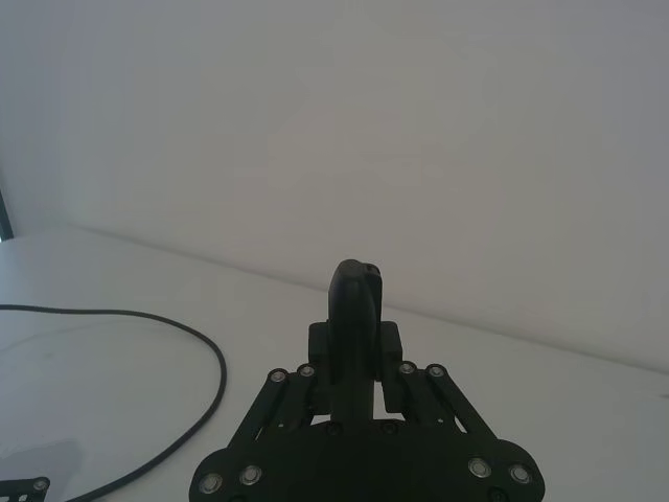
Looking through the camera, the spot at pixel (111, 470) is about 22.9 centimeters away.
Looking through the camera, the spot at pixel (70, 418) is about 26.3 centimeters away.
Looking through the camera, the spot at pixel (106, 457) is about 23.6 centimeters away.
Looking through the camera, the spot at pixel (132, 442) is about 24.6 centimeters away.
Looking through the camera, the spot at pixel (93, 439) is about 24.7 centimeters away.
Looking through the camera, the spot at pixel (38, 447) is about 24.5 centimeters away.
